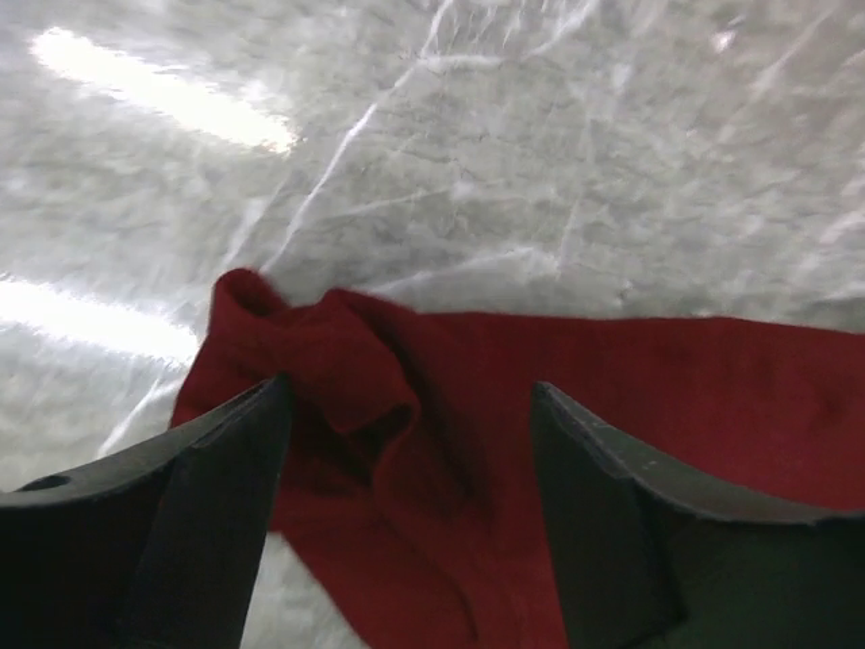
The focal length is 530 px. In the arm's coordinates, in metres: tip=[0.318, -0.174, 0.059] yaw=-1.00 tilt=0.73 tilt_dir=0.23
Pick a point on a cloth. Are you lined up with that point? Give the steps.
Cloth: pixel (410, 500)
Going straight down, the gripper lands at: (387, 362)
Gap right in the picture: about 0.010 m
Gap up in the picture: about -0.058 m
Picture right, in the arm's axes = (cos(yaw), sin(yaw)) = (cos(-1.00), sin(-1.00)) = (0.540, -0.841)
Picture up, in the arm's axes = (-sin(yaw), cos(yaw)) = (0.841, 0.540)
Move = gap right * picture right + gap up * picture up = 0.010 * (0.540, -0.841) + (-0.058) * (0.841, 0.540) = (-0.043, -0.040) m
New position = tip + move = (0.318, -0.174) + (-0.043, -0.040) = (0.275, -0.214) m
Distance to move = sqrt((-0.043)^2 + (-0.040)^2) = 0.059 m
Lined up (within 0.02 m)? 0.059 >= 0.02, so no
